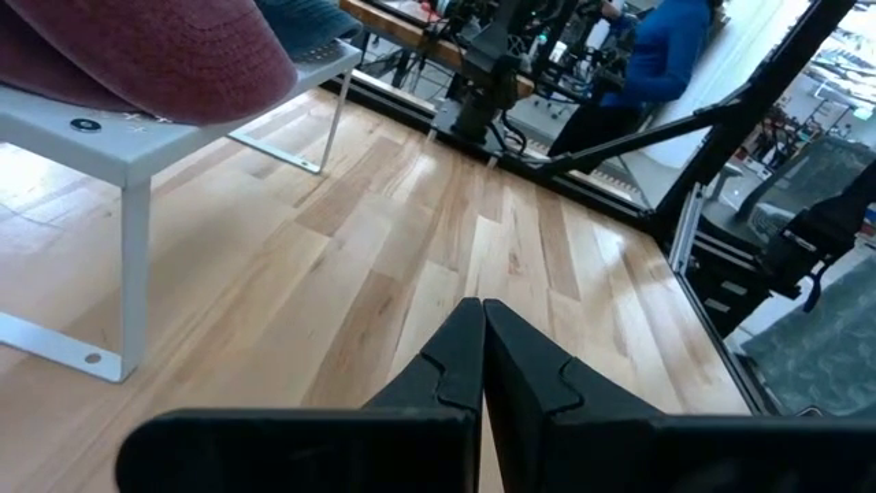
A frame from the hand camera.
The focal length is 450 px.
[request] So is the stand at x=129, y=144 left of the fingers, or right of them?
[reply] left
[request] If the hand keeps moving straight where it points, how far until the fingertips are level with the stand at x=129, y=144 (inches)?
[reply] Estimated 2.9 in.
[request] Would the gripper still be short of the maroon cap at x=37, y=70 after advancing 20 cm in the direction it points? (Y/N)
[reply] N.
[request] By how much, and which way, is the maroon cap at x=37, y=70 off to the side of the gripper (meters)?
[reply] It's 0.162 m to the left.
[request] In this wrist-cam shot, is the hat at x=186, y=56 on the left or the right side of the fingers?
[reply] Looks like left.
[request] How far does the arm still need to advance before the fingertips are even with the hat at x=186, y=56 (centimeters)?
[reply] About 10.5 cm.
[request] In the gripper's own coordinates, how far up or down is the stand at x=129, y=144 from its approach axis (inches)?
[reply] Shift 1.4 in up.
